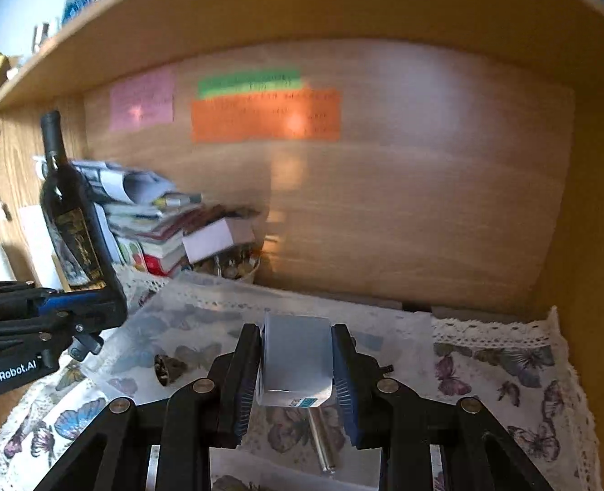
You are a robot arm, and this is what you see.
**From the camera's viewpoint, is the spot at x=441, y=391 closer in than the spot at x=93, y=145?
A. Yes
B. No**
A

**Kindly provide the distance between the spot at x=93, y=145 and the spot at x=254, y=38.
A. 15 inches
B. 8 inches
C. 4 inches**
A

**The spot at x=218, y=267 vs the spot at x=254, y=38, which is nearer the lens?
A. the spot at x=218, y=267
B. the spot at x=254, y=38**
B

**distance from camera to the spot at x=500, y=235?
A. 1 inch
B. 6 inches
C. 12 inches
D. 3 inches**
C

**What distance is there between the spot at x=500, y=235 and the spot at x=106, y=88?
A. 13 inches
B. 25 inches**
B

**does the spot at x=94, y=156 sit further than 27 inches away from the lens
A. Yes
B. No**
B

